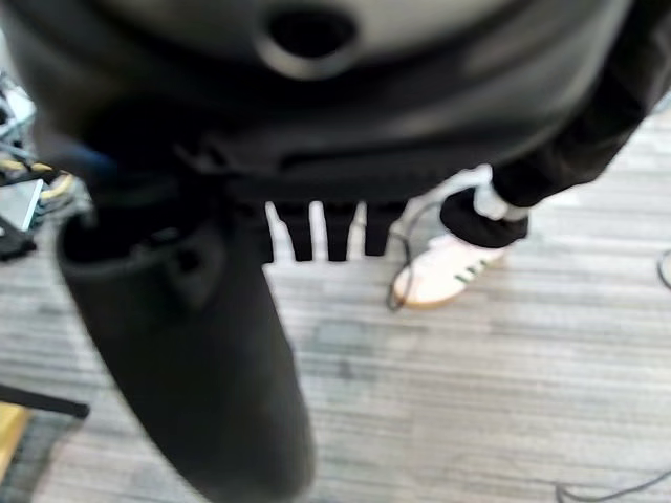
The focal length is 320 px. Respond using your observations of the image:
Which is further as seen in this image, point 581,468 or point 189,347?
point 581,468

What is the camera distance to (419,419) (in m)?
0.502

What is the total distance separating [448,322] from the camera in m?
0.574

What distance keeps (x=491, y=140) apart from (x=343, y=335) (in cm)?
55.0

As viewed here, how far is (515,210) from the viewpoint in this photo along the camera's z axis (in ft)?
1.808

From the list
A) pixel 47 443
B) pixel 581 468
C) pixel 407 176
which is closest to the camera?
pixel 407 176

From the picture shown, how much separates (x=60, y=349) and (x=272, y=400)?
2.508 ft

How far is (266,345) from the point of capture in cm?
8.6

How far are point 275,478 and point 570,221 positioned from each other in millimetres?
769

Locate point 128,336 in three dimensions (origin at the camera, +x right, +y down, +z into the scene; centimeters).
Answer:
(-4.1, 1.5, 6.3)

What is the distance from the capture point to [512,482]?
45.0 cm

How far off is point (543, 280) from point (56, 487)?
922 mm

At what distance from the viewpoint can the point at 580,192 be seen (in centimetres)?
68.2

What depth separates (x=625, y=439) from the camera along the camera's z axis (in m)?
0.457

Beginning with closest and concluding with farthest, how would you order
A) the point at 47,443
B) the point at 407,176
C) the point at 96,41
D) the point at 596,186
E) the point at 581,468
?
the point at 96,41 < the point at 407,176 < the point at 581,468 < the point at 47,443 < the point at 596,186

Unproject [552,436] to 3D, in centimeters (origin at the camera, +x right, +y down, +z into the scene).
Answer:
(33.3, 26.3, 47.1)

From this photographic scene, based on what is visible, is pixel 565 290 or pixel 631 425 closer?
pixel 631 425

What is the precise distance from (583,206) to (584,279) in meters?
0.178

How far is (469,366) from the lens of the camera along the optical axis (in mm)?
533

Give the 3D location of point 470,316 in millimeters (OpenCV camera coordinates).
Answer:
(253, 100, 574)

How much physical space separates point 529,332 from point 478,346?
94 millimetres

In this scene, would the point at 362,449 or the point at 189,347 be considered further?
the point at 362,449

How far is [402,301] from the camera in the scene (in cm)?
60.2
